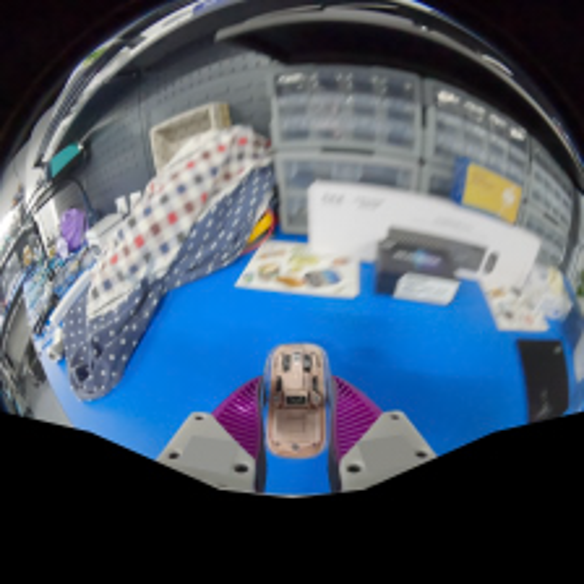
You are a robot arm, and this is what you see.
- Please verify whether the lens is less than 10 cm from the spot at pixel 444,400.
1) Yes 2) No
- 2)
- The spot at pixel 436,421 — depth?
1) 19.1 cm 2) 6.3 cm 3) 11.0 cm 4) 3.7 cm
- 1)
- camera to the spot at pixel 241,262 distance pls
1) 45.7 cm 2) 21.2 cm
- 1)
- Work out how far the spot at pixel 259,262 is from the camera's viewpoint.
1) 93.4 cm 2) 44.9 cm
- 2)
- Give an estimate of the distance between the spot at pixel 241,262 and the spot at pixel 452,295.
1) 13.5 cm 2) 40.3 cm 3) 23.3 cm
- 2)
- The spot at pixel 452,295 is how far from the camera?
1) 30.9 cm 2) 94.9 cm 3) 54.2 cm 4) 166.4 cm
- 1)
